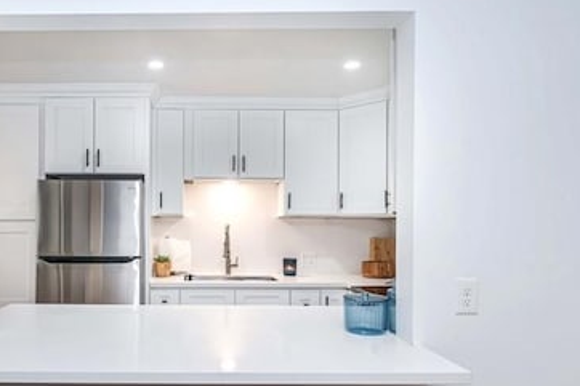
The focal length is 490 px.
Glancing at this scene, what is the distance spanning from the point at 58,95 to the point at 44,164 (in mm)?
506

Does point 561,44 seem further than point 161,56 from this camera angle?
No

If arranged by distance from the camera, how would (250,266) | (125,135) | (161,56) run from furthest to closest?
(250,266) > (125,135) > (161,56)

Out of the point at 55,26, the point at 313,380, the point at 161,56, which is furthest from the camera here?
the point at 161,56

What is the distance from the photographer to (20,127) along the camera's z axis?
3349mm

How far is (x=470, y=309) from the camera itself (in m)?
1.72

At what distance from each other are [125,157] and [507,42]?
2.50 metres

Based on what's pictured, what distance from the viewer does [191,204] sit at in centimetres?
415

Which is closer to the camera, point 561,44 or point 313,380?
point 313,380

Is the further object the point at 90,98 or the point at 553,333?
the point at 90,98

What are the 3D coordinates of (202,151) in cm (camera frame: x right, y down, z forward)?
(-69, -32, 384)

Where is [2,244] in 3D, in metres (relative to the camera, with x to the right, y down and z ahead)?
(-2.05, 0.36, 3.22)

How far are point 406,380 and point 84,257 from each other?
99.8 inches

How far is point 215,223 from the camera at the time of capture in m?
4.16

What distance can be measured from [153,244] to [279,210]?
42.9 inches

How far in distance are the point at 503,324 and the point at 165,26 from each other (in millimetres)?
1510

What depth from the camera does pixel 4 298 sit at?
3.16 metres

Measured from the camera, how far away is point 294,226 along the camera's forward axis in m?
4.28

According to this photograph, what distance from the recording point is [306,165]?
3.98m

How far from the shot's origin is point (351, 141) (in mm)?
3990

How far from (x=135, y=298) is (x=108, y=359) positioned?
206 centimetres

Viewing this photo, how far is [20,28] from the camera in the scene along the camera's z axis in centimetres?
164

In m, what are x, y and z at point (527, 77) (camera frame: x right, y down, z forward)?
(0.75, -0.36, 1.83)
